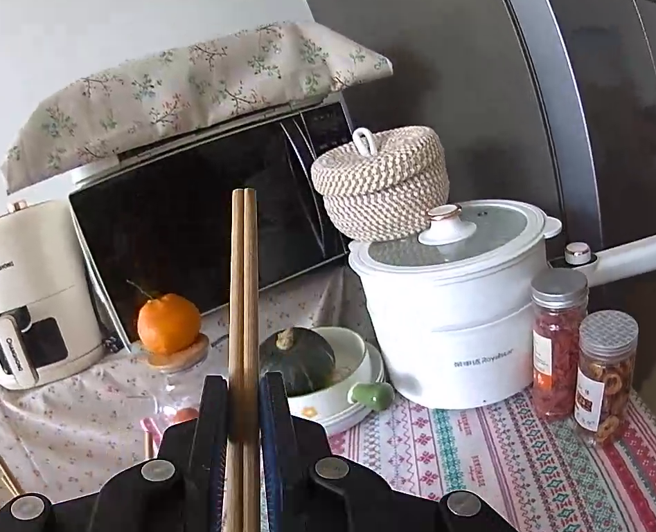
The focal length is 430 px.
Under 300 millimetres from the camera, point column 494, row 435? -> no
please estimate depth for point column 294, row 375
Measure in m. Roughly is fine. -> Approximately 0.46 metres.
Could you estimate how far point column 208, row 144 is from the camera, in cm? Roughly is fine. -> The camera is 58 centimetres from point column 208, row 144.
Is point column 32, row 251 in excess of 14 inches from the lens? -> yes
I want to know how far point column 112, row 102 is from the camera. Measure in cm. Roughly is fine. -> That's 49 centimetres.
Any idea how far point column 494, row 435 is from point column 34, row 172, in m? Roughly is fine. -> Estimated: 0.61 metres.
